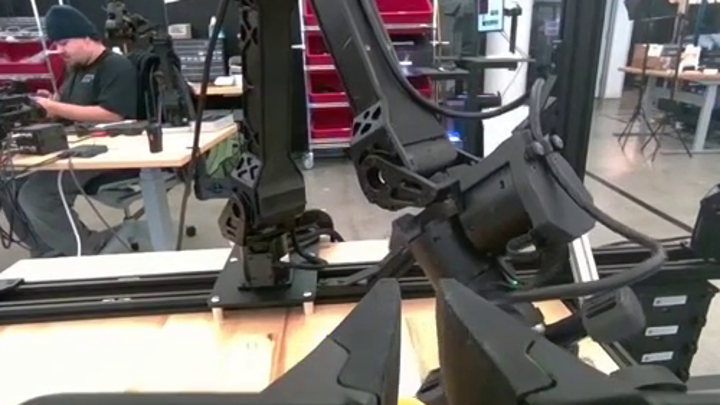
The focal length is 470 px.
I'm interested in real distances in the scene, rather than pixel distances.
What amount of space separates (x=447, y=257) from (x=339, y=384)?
0.283m

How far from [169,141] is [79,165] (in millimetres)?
341

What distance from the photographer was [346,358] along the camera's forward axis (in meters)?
0.067

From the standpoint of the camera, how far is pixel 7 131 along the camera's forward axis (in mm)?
1833

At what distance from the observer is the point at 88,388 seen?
446 millimetres

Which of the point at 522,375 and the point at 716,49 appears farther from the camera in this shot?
the point at 716,49

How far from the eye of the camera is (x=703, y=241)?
1.981 ft

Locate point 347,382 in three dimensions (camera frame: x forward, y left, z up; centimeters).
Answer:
(6.0, 0.2, -2.3)

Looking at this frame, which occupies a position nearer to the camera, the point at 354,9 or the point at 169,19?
the point at 354,9

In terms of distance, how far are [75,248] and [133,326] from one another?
6.709 ft

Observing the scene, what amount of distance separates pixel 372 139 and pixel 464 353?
0.275 metres

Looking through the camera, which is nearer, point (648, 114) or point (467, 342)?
point (467, 342)

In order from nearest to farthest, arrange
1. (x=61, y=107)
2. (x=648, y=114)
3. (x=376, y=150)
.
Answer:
1. (x=376, y=150)
2. (x=61, y=107)
3. (x=648, y=114)

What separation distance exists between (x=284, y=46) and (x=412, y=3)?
4.320 m

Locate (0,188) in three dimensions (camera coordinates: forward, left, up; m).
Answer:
(1.784, 1.342, 0.052)

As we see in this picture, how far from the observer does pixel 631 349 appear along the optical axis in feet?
1.987

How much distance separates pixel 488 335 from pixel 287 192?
0.469 meters

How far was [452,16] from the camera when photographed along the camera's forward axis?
14.305 feet

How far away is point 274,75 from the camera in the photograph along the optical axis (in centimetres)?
47.0

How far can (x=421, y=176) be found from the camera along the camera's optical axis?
338 mm

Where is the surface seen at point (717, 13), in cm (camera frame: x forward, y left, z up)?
(414.8, -326.0, 171.9)

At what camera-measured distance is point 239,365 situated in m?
0.471

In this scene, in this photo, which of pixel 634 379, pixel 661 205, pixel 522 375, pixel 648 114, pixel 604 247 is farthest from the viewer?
pixel 648 114
